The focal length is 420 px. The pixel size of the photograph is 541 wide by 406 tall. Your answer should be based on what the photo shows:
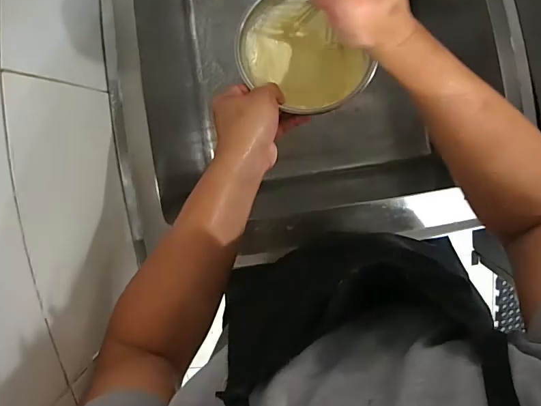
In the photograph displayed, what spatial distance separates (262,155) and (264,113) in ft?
0.136

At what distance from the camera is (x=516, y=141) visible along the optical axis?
28.4 cm

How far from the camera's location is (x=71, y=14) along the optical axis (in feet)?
1.444

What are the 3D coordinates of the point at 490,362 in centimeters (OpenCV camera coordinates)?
(13.3, 9.9, 21.8)

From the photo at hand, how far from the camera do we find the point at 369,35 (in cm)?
26.6

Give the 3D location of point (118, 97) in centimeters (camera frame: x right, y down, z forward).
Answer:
(-20.8, -14.3, 53.7)

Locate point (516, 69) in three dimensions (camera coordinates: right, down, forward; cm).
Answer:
(35.1, -18.6, 50.3)

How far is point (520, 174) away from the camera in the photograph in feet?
0.937

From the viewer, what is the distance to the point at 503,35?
49.7cm

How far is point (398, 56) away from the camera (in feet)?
0.933

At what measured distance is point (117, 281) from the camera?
1.594ft

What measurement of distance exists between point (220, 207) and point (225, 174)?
0.032m

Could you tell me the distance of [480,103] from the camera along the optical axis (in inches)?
11.26

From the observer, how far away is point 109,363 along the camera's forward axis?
345mm
